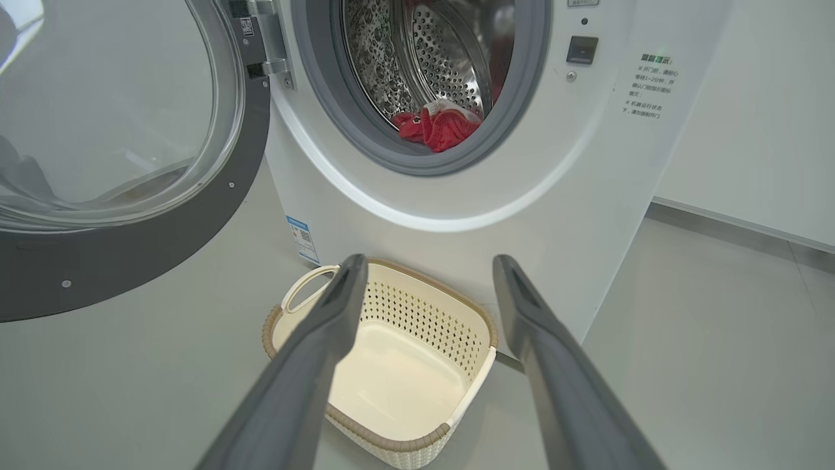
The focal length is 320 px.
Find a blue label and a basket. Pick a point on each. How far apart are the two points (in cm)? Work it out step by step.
Blue label: at (301, 238), depth ≈ 66.0 cm
Basket: at (392, 365), depth ≈ 54.9 cm
Difference in the image plane ≈ 30.2 cm
Depth difference = 66.0 - 54.9 = 11.1 cm
Straight-line distance = √(difference in the image plane² + depth difference²) = √(30.2² + 11.1²) = 32.2 cm
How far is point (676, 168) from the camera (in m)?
0.768
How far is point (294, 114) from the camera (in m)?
0.499
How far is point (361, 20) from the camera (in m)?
0.450
